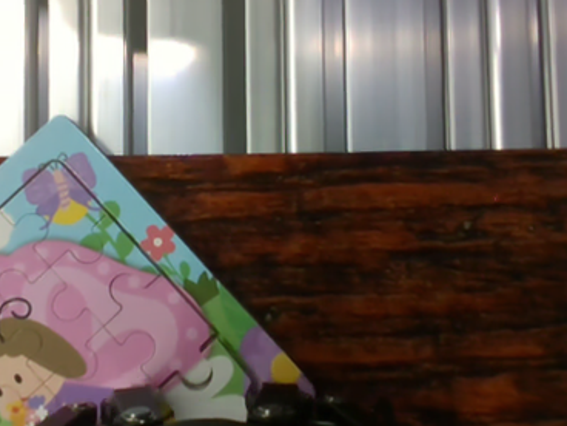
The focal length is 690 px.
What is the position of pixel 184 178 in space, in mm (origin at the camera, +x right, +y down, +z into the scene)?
(-39, -14, 272)

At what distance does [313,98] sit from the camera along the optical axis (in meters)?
0.28

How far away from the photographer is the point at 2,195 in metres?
0.26

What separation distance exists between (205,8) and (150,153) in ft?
0.21

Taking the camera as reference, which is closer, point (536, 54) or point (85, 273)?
point (85, 273)

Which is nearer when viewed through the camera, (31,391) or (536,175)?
(31,391)

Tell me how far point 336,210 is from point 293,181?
0.02 m

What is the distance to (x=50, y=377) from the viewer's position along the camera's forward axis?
0.26 m

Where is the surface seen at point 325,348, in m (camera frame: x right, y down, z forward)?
(0.016, 0.052, 0.271)

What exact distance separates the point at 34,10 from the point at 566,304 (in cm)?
23.8

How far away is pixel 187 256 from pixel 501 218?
0.12m

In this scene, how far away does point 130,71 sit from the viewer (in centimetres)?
27.5

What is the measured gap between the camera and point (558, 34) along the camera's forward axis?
0.938ft

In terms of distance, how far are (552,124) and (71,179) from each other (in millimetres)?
189

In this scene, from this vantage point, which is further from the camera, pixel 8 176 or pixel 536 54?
pixel 536 54

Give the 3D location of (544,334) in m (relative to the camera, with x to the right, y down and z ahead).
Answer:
(0.099, 0.046, 0.277)

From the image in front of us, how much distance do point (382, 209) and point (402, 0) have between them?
0.275 ft

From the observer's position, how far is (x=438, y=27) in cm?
28.3

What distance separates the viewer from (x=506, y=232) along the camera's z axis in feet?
0.91

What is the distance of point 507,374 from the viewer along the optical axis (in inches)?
10.85

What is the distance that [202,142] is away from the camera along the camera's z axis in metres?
0.27
